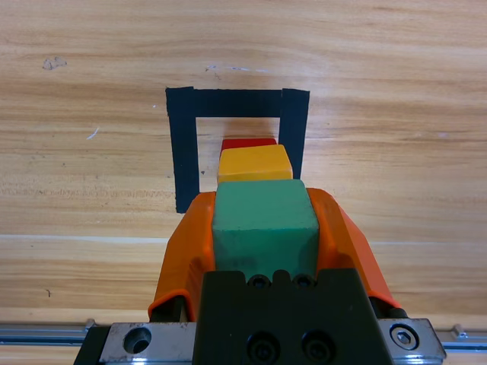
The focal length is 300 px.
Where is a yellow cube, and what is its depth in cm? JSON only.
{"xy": [261, 163], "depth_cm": 16.0}
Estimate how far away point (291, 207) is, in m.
0.12
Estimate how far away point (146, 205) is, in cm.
25.5
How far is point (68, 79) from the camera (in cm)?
21.0
